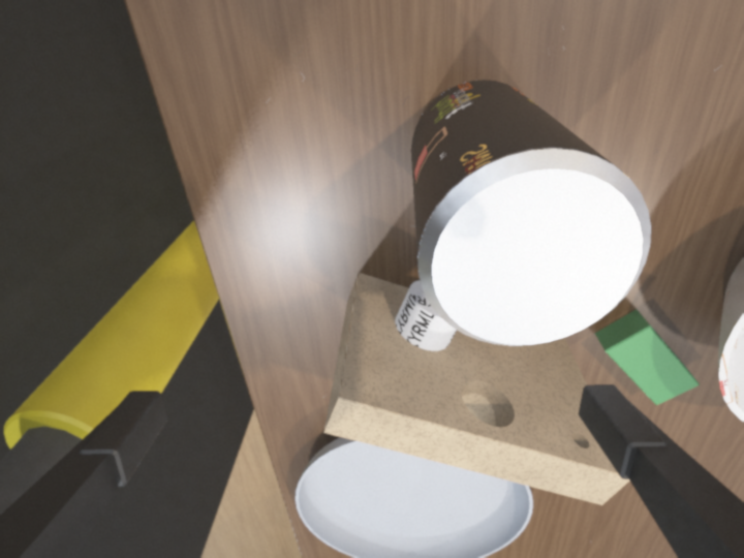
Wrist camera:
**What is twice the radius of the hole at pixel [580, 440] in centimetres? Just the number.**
0.9

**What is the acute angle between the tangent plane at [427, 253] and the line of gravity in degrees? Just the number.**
45

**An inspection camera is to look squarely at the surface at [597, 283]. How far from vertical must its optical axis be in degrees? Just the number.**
0

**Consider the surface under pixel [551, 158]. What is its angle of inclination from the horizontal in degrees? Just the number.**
45

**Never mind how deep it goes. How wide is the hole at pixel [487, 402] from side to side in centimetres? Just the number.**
2.8

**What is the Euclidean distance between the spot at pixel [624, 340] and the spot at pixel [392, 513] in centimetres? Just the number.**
26.2

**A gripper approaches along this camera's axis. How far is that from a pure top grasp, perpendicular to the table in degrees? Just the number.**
33

